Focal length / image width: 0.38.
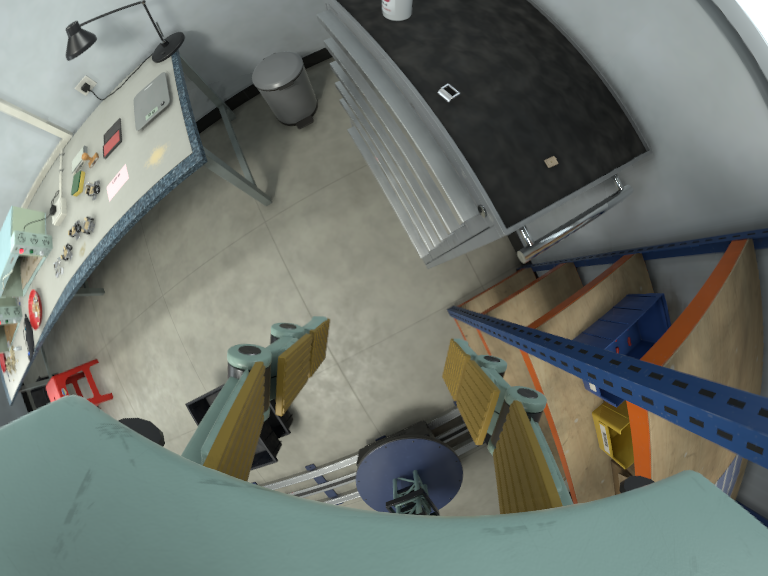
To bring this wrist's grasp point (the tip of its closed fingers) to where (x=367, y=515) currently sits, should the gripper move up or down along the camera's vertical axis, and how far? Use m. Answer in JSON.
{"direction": "up", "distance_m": 0.023}

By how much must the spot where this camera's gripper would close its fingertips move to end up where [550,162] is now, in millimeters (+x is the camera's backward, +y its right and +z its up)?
(-202, 273, 255)

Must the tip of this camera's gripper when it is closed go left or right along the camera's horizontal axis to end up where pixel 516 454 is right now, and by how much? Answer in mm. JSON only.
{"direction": "right", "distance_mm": 46}

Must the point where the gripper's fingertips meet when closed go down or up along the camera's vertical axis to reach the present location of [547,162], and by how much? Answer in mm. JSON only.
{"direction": "up", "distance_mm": 254}

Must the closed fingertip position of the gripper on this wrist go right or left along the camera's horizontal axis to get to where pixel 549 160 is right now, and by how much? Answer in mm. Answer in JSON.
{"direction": "right", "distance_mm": 271}

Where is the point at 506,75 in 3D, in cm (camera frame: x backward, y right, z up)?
(-40.1, 22.4, 38.9)

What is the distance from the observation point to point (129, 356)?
1392 millimetres

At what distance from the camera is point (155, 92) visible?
65.3 centimetres

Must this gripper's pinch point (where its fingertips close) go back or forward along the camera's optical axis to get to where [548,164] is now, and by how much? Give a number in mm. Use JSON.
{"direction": "forward", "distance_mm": 202}

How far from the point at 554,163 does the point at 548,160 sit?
1.2 cm

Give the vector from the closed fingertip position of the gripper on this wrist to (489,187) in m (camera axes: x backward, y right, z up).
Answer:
(-0.209, 0.157, 0.200)

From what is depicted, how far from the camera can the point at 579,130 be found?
400 millimetres

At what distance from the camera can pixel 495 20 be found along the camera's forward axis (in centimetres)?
40.0

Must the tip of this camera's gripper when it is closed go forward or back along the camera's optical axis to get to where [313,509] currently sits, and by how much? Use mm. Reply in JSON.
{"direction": "back", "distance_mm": 170}

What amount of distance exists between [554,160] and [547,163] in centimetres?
1.8

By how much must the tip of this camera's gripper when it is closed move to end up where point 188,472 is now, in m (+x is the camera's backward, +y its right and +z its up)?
(0.171, -0.024, 0.027)

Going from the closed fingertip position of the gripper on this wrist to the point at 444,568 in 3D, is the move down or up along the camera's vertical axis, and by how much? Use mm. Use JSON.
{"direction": "up", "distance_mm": 22}

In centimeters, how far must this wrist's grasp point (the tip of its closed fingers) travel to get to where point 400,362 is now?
121.5

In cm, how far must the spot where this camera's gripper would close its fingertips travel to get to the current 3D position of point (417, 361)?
122.1
